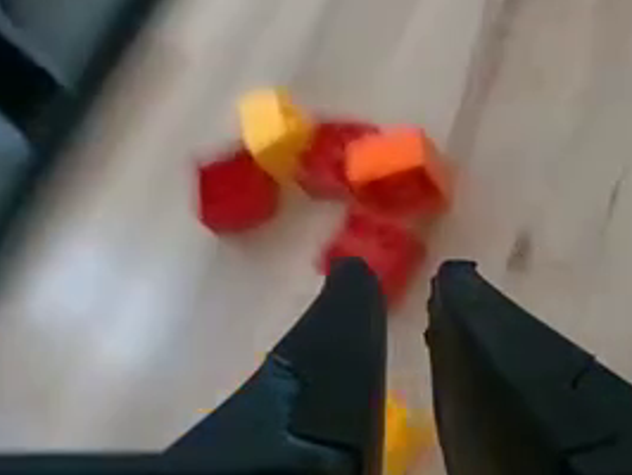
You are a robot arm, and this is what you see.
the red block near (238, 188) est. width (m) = 0.04
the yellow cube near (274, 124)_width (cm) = 3
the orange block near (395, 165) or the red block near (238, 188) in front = orange block
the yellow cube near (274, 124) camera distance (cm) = 34
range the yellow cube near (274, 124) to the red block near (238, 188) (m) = 0.03
